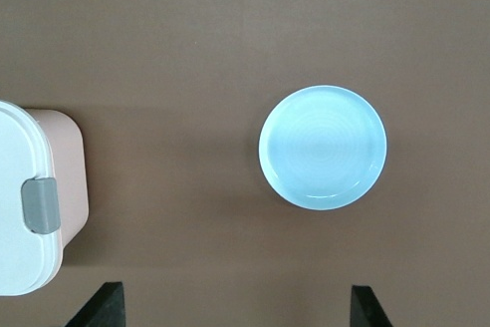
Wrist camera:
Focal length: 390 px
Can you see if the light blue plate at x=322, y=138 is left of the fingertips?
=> No
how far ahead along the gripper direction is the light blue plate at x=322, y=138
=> 41.5 cm or so.
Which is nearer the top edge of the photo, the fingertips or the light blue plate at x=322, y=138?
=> The light blue plate at x=322, y=138 is closer to the top edge than the fingertips.
